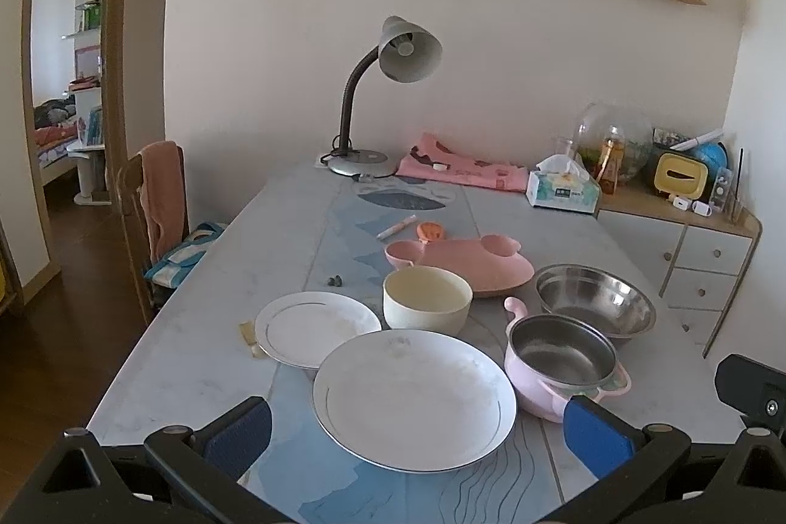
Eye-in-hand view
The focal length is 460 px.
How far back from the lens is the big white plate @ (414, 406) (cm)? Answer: Somewhere near 45.8 cm.
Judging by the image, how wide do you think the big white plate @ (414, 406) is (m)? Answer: About 0.203 m, judging by the image.
